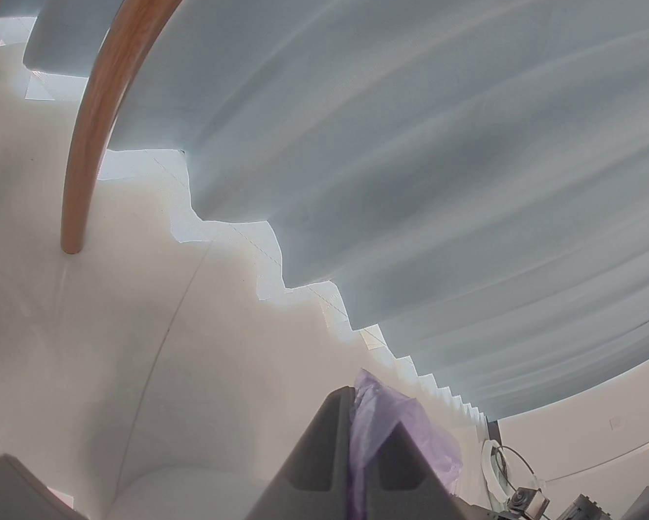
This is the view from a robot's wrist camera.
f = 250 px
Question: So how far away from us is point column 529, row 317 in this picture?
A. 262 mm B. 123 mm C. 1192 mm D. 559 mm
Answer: D.

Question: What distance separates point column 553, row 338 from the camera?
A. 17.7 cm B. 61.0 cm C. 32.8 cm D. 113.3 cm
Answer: B.

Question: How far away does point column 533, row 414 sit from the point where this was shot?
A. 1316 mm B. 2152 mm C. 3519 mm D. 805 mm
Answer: A.

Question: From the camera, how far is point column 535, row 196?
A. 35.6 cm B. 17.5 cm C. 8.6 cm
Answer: A.

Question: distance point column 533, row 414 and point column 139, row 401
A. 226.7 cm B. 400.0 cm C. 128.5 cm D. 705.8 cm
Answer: A.

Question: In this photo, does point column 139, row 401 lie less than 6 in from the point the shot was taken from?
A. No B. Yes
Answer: A.

